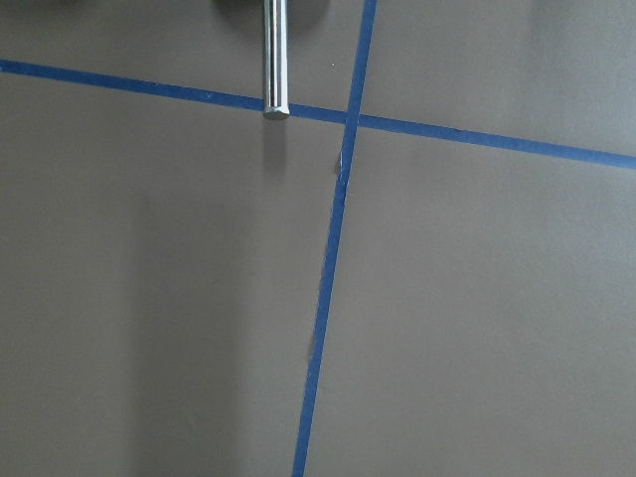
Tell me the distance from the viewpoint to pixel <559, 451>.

~395 millimetres

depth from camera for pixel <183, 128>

~376 millimetres

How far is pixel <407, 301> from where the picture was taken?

~386 millimetres

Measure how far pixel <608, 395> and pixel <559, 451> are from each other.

~64 millimetres

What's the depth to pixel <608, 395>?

~394 millimetres

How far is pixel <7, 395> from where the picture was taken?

~379 millimetres

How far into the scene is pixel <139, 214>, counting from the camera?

~377 millimetres

